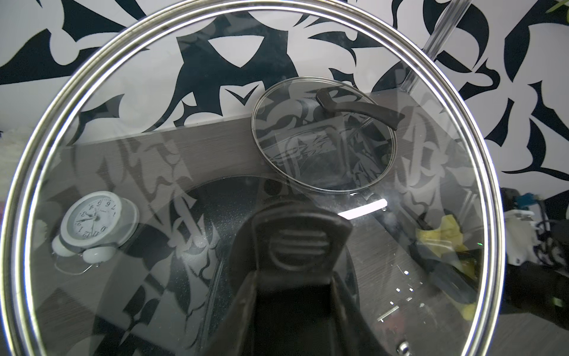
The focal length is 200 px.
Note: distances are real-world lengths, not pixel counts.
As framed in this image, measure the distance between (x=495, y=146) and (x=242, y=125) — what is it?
2.259ft

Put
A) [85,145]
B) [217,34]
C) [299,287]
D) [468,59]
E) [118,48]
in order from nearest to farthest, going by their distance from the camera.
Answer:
[299,287] → [118,48] → [217,34] → [85,145] → [468,59]

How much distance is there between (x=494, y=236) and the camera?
133 mm

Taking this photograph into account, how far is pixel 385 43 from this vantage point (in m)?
0.137

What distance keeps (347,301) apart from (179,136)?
51.5 centimetres

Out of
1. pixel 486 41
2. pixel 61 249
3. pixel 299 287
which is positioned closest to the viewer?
pixel 299 287

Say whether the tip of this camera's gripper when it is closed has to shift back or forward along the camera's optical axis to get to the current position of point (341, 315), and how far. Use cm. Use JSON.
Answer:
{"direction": "back", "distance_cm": 2.5}

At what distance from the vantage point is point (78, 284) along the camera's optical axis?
12.02 inches

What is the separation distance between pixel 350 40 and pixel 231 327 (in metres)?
0.617

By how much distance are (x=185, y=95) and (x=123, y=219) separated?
0.905 ft

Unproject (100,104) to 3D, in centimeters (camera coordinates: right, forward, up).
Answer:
(-38.6, 40.3, 12.8)

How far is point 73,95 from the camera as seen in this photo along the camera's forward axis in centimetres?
11.4

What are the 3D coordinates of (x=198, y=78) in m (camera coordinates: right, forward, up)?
(-0.205, 0.443, 0.194)

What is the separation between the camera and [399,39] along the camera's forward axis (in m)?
0.134

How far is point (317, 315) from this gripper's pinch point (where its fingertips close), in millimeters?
23

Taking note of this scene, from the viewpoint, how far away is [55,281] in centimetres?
30.3

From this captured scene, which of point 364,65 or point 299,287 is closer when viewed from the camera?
point 299,287

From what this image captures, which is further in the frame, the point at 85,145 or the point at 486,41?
the point at 486,41

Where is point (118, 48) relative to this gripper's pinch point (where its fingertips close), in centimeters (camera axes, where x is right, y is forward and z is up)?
(-10.0, 2.0, 11.8)

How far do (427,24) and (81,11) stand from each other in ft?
2.561

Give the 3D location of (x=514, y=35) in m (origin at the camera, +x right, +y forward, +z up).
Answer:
(0.525, 0.461, 0.297)

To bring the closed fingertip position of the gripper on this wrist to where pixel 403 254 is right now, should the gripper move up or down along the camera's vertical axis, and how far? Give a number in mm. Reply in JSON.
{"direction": "down", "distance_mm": 92}

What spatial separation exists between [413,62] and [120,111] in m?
0.539

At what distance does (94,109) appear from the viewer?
405 millimetres

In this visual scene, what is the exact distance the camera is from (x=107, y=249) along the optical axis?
1.010 ft

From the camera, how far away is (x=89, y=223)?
0.312 metres

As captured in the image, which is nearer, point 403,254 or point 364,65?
point 403,254
